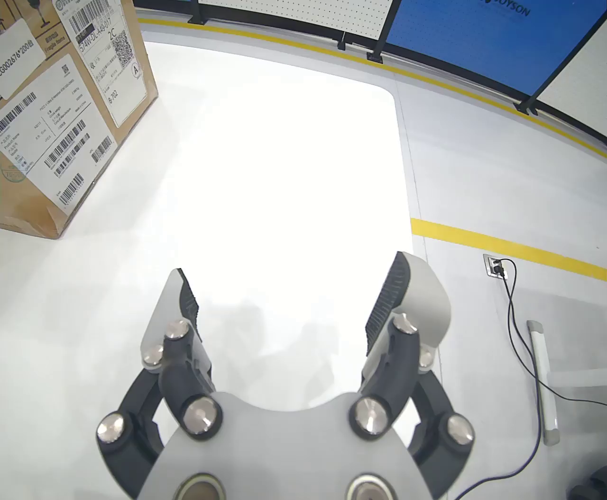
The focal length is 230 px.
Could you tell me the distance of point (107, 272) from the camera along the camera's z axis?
19.2cm

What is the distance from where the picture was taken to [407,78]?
173.7 cm

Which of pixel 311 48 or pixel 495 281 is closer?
pixel 495 281

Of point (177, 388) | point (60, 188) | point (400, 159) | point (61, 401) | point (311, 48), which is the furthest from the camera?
point (311, 48)

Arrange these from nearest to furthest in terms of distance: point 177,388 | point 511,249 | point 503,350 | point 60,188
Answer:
point 177,388 → point 60,188 → point 503,350 → point 511,249

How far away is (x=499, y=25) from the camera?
145.5 cm

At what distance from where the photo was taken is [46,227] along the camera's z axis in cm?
18.7

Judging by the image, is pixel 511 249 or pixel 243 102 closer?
pixel 243 102

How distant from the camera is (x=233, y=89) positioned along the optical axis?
326 mm

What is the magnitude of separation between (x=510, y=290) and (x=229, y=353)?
134.0 cm

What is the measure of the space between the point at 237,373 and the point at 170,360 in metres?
0.120

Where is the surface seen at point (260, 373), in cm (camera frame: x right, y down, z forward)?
(-2.9, 9.8, 17.5)

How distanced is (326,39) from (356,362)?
2.412m

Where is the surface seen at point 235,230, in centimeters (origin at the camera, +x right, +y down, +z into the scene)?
(-6.2, -1.4, 22.8)

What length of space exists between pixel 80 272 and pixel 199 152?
168 millimetres

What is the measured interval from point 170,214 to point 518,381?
1.260m

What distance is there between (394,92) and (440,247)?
1.269 meters

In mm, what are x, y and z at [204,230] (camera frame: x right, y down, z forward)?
(-91, -15, 223)

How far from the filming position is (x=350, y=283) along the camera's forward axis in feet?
0.726

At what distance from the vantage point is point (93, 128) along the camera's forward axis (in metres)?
0.212

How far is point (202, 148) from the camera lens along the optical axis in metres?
0.268

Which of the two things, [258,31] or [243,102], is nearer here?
[243,102]

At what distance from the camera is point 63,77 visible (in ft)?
0.550
